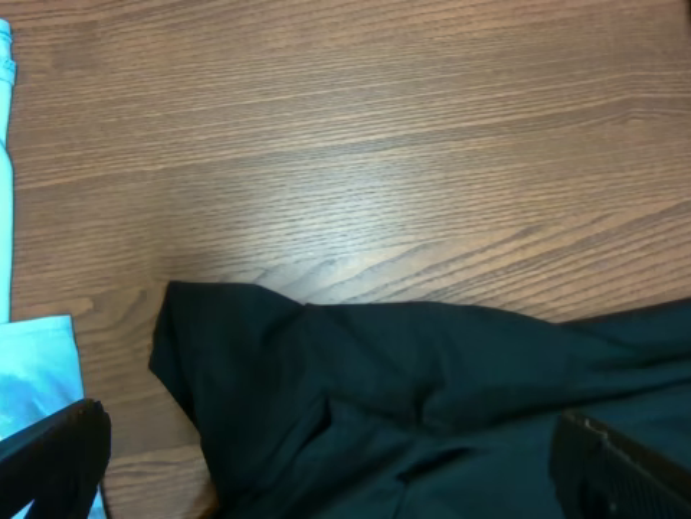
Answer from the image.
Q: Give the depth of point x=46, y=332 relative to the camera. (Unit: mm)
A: I'd say 333 millimeters.
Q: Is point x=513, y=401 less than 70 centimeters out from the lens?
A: Yes
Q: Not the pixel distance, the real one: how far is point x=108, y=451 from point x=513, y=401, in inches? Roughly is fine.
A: roughly 14 inches
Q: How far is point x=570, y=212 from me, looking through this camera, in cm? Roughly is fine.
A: Its depth is about 42 centimeters.
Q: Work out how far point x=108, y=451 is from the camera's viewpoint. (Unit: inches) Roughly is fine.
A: 4 inches from the camera.
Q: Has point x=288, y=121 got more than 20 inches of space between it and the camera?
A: No
